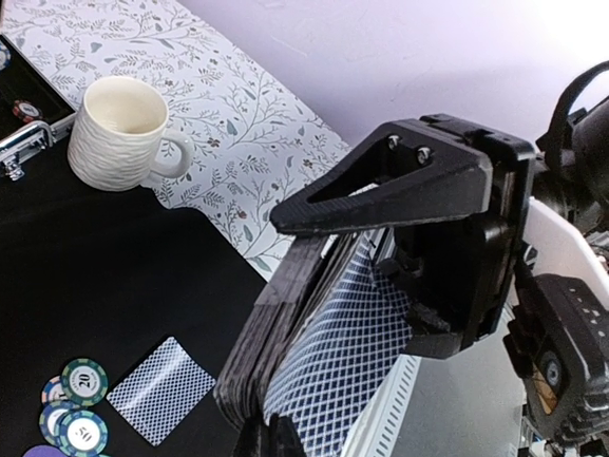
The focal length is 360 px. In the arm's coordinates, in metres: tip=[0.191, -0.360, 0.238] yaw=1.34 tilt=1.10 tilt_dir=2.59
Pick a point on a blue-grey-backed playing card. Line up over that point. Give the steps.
Blue-grey-backed playing card: pixel (169, 384)
Where the gripper would land: (128, 436)
Offset right in the picture ≈ 0.033 m
Offset up in the picture ≈ 0.051 m
Picture right, in the arm's axes = (cos(yaw), sin(yaw)) = (cos(1.34), sin(1.34)) = (0.229, 0.973)
Picture up, in the arm's axes = (-sin(yaw), cos(yaw)) = (-0.973, 0.229)
Move = offset right × picture right + offset up × picture up = 0.033 × (0.229, 0.973) + 0.051 × (-0.973, 0.229) = (-0.042, 0.044) m
New position = tip + move = (0.191, -0.360) + (-0.042, 0.044) = (0.149, -0.316) m
Length of the move = √((-0.042)² + 0.044²) = 0.061 m
Lined up before moving (within 0.02 m)? 0.061 ≥ 0.02, so no
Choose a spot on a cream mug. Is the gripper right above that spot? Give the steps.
Cream mug: pixel (110, 152)
Where the gripper would land: (128, 436)
Offset right in the picture ≈ -0.073 m
Offset up in the picture ≈ 0.235 m
Picture right, in the arm's axes = (cos(yaw), sin(yaw)) = (cos(1.34), sin(1.34)) = (0.229, 0.973)
Picture up, in the arm's axes = (-sin(yaw), cos(yaw)) = (-0.973, 0.229)
Move = offset right × picture right + offset up × picture up = -0.073 × (0.229, 0.973) + 0.235 × (-0.973, 0.229) = (-0.245, -0.017) m
New position = tip + move = (0.191, -0.360) + (-0.245, -0.017) = (-0.054, -0.377) m
Length of the move = √((-0.245)² + (-0.017)²) = 0.246 m
Lined up (within 0.02 m)? 0.246 ≥ 0.02, so no
